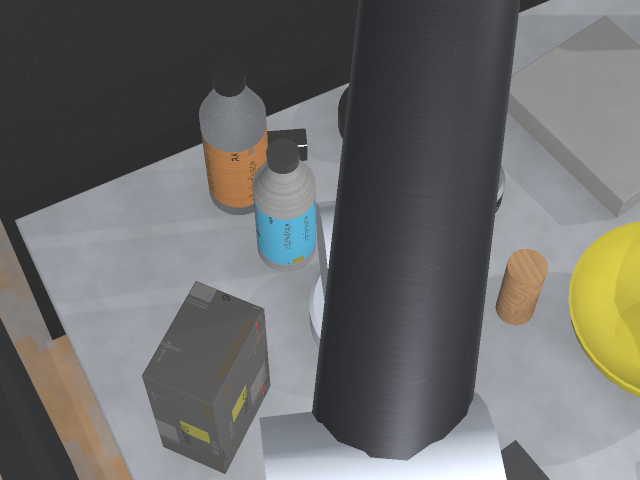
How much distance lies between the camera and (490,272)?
123.5 cm

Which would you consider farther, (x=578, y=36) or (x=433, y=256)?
(x=578, y=36)

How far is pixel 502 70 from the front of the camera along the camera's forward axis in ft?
2.022

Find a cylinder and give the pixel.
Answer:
(521, 286)

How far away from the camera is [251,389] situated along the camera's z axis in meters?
1.099

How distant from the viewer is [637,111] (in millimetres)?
1295

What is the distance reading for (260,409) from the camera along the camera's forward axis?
1160mm

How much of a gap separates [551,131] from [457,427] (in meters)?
0.716

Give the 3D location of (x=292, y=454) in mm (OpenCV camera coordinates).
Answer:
(-14, 106, 608)

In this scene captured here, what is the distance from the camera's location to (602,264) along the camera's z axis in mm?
1199

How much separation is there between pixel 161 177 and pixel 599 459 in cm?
52.6

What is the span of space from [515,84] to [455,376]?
2.461 ft

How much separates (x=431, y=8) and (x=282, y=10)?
0.963m

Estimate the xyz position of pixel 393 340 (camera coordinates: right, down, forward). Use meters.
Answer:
(0.036, 0.049, 0.604)

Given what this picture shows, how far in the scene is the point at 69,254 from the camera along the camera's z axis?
4.082ft

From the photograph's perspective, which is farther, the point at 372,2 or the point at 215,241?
the point at 215,241

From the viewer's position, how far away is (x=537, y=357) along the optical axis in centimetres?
118.8

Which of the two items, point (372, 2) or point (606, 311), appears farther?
point (606, 311)
